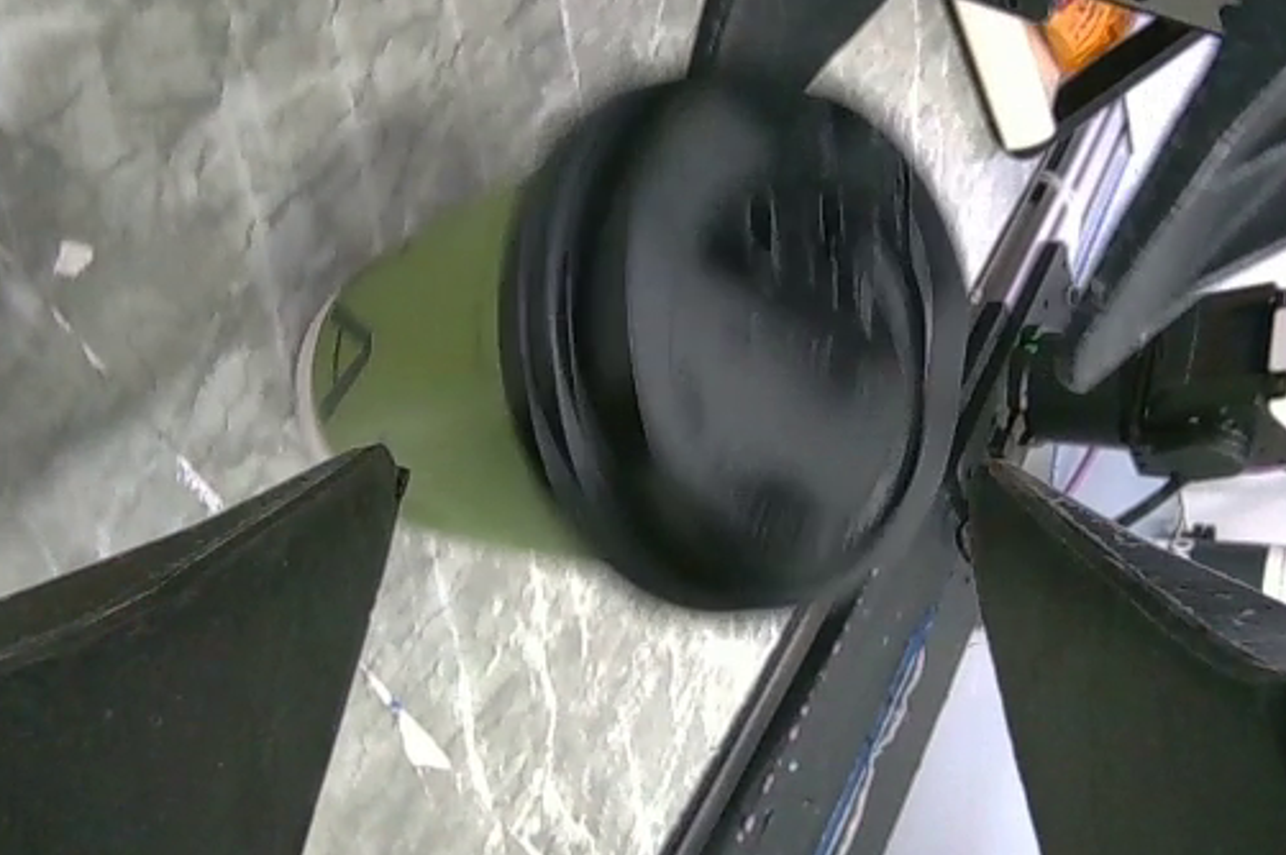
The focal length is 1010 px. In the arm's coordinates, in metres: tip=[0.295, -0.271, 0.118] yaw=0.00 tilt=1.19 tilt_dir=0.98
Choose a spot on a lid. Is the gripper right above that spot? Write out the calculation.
Lid: pixel (756, 321)
Going straight down, the gripper lands at: (676, 478)
Offset right in the image ≈ 0.001 m
Offset up in the image ≈ 0.023 m
Image right, in the arm's axes = (cos(yaw), sin(yaw)) = (cos(0.00), sin(0.00)) = (1.000, 0.000)
Image up, in the arm's axes = (-sin(yaw), cos(yaw)) = (0.000, 1.000)
Move = offset right × image right + offset up × image up = 0.001 × (1.000, 0.000) + 0.023 × (0.000, 1.000) = (0.001, 0.023) m
New position = tip + move = (0.295, -0.271) + (0.001, 0.023) = (0.296, -0.248) m
Length of the move = √(0.001² + 0.023²) = 0.023 m
Lined up (within 0.02 m)? 0.023 ≥ 0.02, so no
